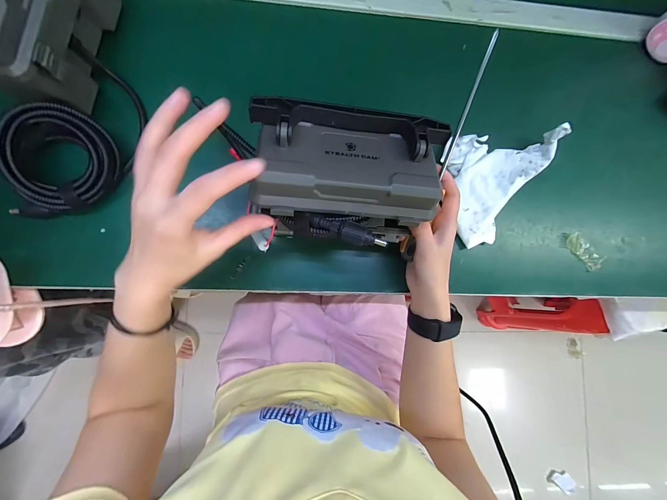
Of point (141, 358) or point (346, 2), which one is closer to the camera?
point (141, 358)

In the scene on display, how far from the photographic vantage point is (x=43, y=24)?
27.5cm

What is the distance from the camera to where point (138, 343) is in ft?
0.894

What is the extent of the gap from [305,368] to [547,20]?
0.633 m

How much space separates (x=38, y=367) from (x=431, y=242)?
776 mm

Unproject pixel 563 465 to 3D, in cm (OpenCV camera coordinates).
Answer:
(83.0, 77.5, 101.7)

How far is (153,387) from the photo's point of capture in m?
0.297

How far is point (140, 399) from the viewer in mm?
293

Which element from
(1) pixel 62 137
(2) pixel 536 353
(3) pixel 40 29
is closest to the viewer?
(3) pixel 40 29

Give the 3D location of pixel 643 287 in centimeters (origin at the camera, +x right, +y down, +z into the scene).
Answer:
(47.8, 5.7, 43.4)

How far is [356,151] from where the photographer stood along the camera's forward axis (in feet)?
0.828

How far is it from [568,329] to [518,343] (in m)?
0.578

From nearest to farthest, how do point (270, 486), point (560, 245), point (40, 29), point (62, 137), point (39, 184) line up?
point (270, 486) → point (40, 29) → point (39, 184) → point (62, 137) → point (560, 245)

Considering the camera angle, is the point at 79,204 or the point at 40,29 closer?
the point at 40,29

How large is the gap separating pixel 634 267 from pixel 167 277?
62.3 centimetres

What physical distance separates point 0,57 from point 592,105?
2.360ft

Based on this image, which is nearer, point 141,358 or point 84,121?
point 141,358

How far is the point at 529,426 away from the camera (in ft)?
3.812

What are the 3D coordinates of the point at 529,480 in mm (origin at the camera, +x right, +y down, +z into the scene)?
(774, 906, 1112)

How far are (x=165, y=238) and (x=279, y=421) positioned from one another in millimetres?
184

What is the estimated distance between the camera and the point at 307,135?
0.824 ft

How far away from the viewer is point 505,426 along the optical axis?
1.294 meters

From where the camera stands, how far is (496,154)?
1.256ft
